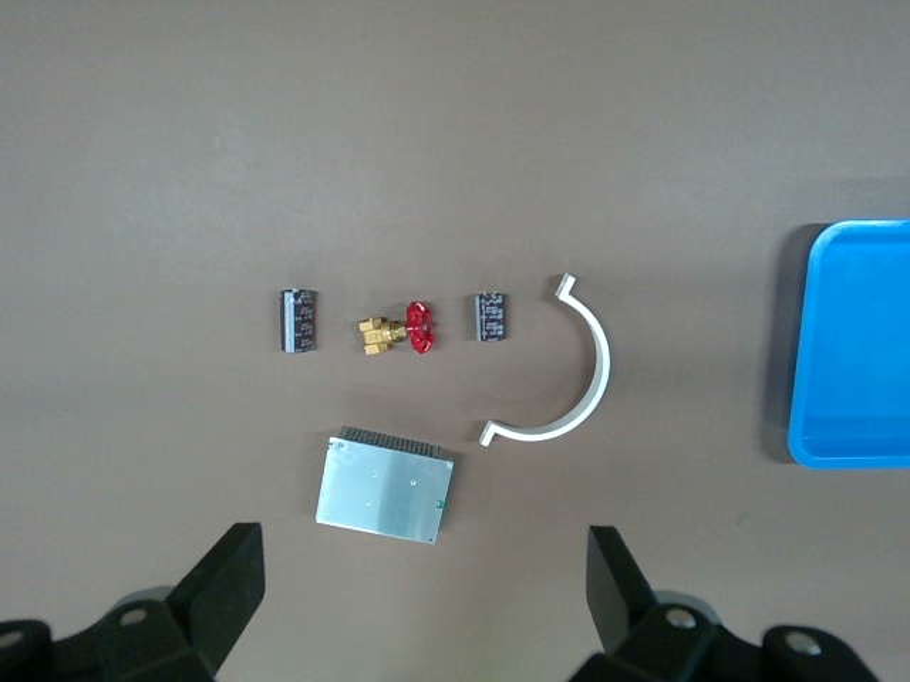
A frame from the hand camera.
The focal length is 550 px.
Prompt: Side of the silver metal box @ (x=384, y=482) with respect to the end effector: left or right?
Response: left

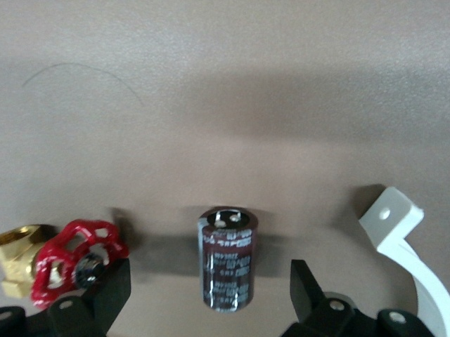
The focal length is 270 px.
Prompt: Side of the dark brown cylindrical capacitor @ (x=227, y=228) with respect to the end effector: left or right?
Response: right

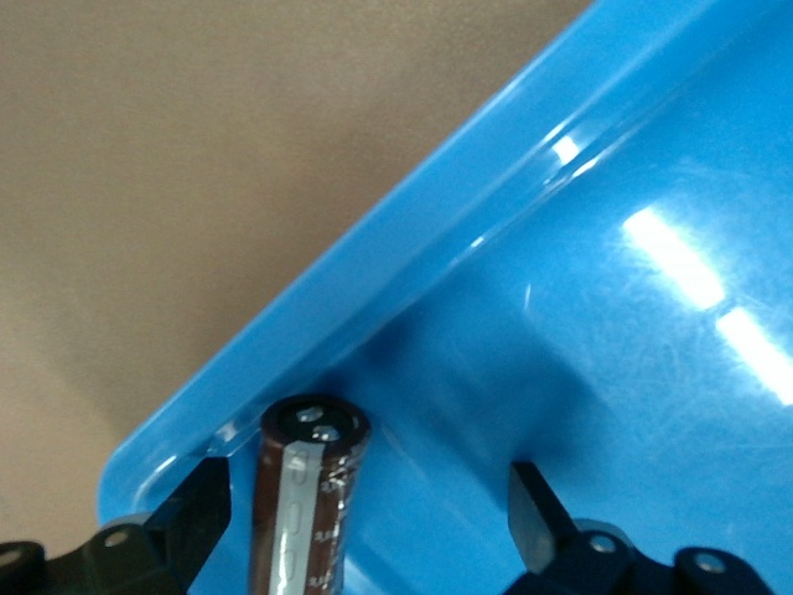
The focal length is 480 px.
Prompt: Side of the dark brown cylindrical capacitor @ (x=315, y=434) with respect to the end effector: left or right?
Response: left

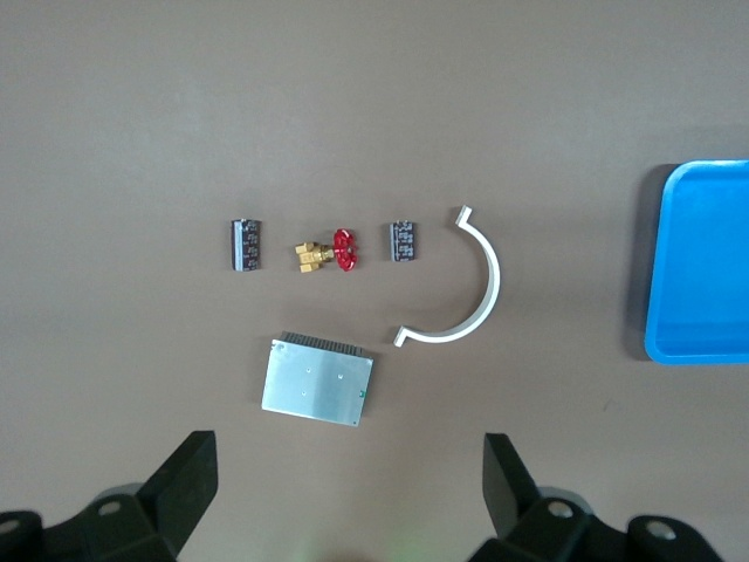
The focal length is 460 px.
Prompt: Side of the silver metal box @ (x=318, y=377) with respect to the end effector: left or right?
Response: left

